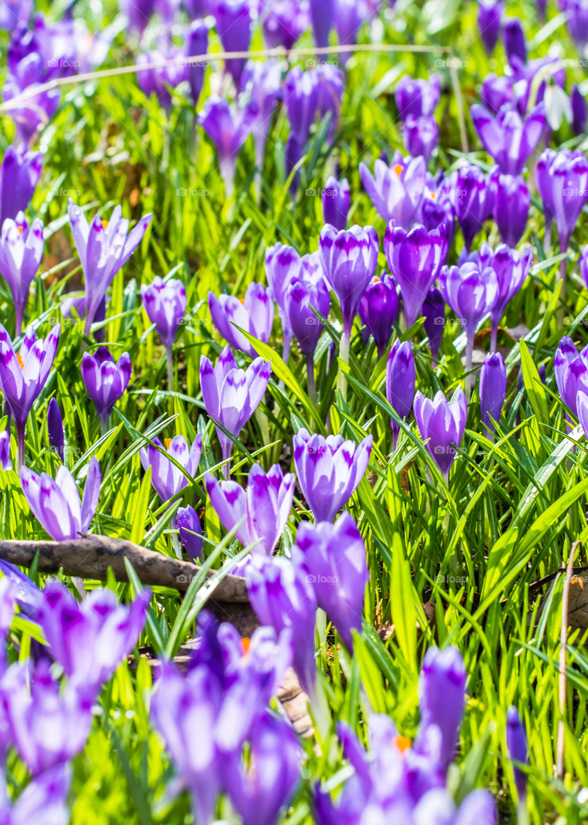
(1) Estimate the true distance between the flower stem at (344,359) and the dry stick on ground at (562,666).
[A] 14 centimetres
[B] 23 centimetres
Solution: B
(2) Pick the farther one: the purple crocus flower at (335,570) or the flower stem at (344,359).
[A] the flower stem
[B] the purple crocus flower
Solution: A
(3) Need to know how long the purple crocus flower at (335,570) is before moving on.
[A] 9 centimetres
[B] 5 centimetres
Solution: B
